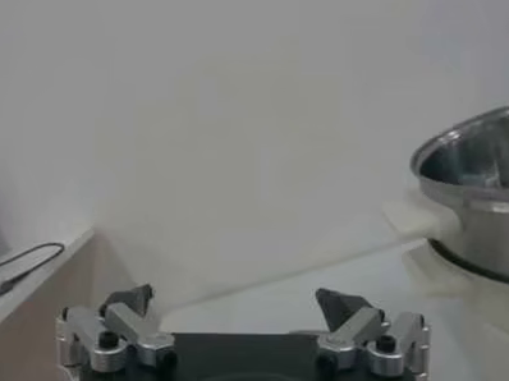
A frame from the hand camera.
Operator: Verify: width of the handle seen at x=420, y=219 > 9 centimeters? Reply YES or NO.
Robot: NO
